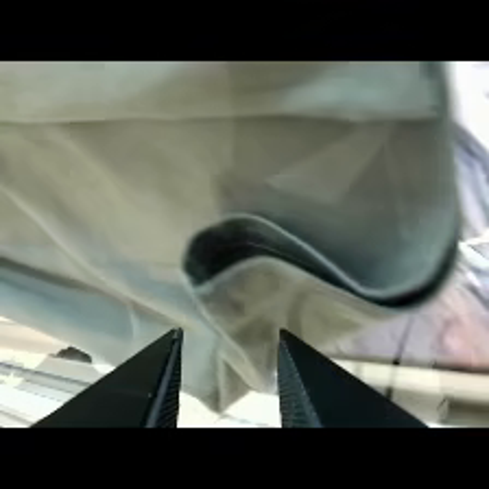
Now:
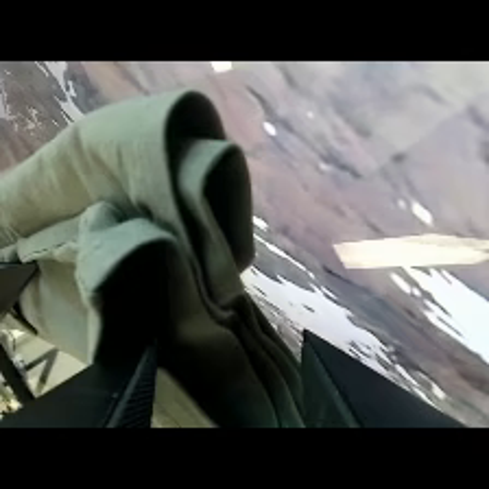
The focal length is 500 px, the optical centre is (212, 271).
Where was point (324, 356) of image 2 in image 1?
on the gripper
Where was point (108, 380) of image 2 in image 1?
on the gripper
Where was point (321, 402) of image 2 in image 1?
on the gripper
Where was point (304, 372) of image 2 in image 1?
on the gripper
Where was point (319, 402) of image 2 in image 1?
on the gripper
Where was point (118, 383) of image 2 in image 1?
on the gripper
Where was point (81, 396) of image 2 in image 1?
on the gripper
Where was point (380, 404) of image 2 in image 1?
on the gripper
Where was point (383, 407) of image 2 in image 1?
on the gripper
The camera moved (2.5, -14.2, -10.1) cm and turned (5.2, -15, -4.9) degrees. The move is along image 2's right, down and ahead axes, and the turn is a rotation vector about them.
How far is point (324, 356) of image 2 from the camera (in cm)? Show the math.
Match in image 1: it moves with the camera, so can't triangulate
Estimated depth ≈ 14.3 cm
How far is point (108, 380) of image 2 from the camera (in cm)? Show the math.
Match in image 1: it moves with the camera, so can't triangulate
Estimated depth ≈ 12.3 cm
